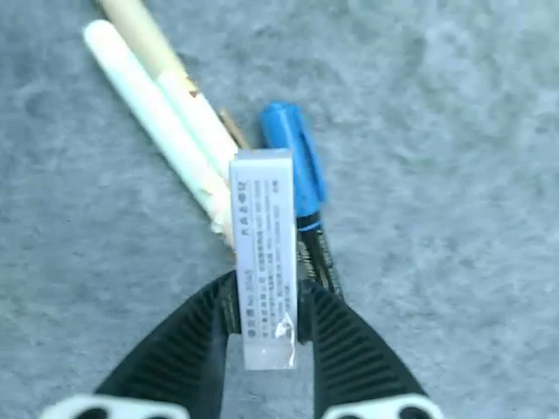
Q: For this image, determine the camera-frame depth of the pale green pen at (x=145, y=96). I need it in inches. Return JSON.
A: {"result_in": 5.2}
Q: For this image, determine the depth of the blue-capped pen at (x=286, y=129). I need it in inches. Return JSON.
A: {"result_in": 5.3}
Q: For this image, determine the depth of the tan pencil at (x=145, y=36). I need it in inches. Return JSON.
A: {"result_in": 5.1}
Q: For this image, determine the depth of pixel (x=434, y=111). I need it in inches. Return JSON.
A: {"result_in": 5.5}
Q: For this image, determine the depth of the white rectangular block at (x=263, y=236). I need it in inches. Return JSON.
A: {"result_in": 4.3}
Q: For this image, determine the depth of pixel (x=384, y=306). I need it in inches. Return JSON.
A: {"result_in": 6.5}
